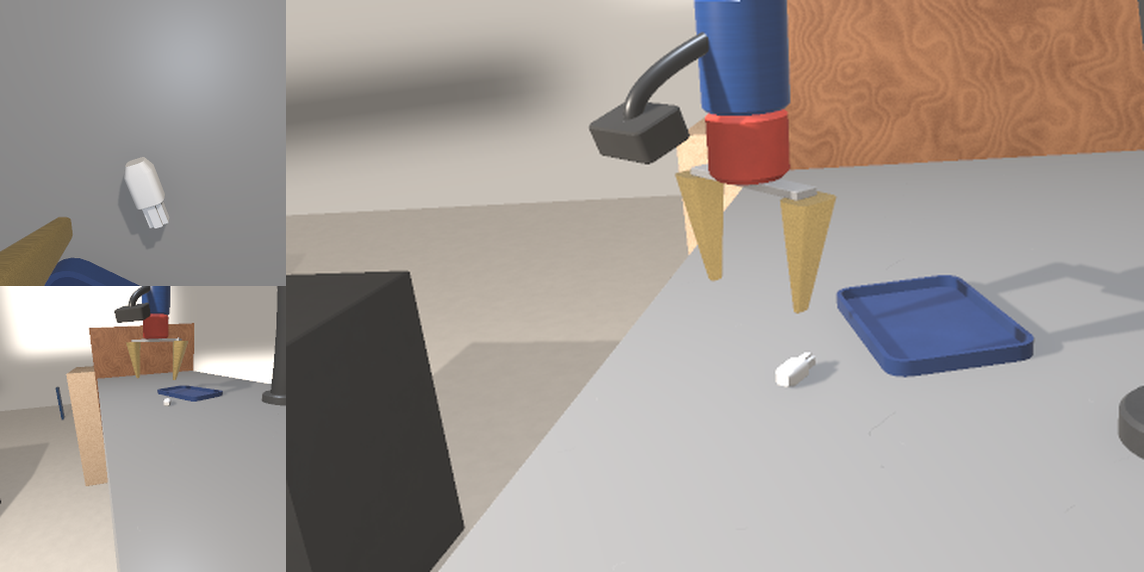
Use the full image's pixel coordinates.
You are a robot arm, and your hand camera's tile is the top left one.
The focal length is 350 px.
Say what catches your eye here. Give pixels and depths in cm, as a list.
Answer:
- plug [146, 191]: 19.7 cm

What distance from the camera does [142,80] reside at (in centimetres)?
19.3

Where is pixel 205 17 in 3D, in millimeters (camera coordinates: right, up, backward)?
(33, 65, -177)

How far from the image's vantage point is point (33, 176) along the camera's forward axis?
0.221m

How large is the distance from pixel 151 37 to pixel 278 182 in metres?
0.111

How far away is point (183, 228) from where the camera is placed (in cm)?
21.8

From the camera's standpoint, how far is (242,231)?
21.3cm

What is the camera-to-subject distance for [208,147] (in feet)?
0.654

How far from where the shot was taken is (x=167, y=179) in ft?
0.687

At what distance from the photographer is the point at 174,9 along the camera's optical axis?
0.179 meters

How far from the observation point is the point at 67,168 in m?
0.216

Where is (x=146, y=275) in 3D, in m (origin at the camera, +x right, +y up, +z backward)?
(0.003, -0.088, -0.233)
